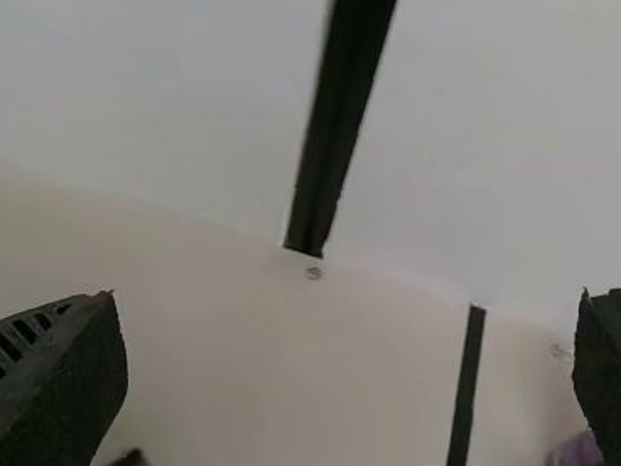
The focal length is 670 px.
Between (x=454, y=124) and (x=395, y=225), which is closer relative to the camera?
(x=454, y=124)

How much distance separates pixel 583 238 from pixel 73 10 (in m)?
0.434

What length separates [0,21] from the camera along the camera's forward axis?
535mm

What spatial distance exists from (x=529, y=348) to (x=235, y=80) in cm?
37.8

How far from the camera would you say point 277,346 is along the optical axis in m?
0.606

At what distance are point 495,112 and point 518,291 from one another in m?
0.220

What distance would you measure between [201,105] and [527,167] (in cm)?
26.2

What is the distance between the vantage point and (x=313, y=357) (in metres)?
0.605

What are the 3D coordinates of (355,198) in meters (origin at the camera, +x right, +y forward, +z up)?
(0.040, 0.585, 0.030)

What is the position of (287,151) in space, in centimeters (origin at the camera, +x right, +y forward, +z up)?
(-1.7, 56.5, 6.8)

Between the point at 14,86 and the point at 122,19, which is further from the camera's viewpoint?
the point at 14,86

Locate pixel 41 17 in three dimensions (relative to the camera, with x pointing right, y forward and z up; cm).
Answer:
(-19.5, 52.0, 15.7)

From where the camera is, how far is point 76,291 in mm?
613

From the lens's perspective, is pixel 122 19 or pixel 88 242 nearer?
pixel 122 19

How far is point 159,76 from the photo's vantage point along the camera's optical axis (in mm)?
538

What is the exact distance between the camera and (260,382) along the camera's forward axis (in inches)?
23.01

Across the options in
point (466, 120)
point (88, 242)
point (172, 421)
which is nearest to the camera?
point (466, 120)

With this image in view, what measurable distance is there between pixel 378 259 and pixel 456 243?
8.3 cm

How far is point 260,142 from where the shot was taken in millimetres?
566

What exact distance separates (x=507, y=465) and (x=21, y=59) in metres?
0.529

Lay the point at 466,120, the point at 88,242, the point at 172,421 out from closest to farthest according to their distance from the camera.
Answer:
the point at 466,120 → the point at 172,421 → the point at 88,242

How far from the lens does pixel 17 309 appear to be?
0.595m

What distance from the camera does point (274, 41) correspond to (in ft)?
1.570
